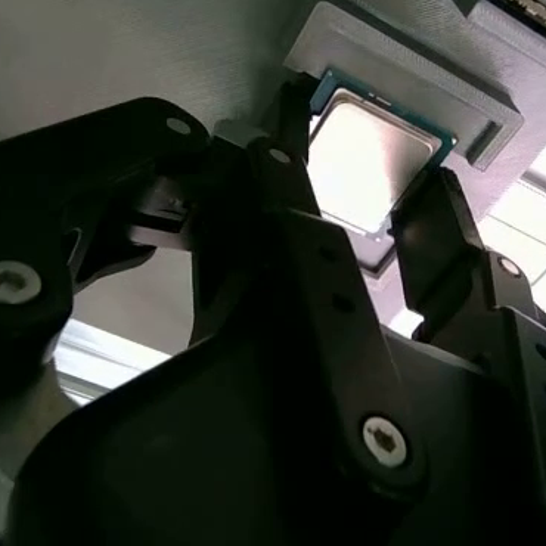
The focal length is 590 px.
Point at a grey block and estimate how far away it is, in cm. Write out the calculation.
Pixel: (341, 36)
Endpoints: (302, 26), (511, 137)
Size in pixels = √((511 − 302)² + (137 − 26)²) = 237 px
Actual size ≈ 5.8 cm
Distance from the camera = focal length × actual size / size in pixels = 590 × 5.8 / 237 = 14.4 cm
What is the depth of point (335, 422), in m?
0.06
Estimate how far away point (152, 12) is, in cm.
13.9
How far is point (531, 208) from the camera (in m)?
0.18
